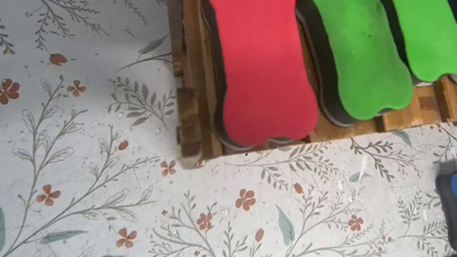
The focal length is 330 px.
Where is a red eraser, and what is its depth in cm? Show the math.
Pixel: (267, 106)
Edges: (221, 55), (301, 46)
Span in the image = √((301 - 221)² + (55 - 46)²) = 81 px
Physical span ≈ 3.2 cm
Distance from the camera = focal length × physical span / span in the image = 330 × 3.2 / 81 = 13.0 cm
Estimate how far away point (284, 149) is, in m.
0.297
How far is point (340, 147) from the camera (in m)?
0.313
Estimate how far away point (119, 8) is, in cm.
28.4
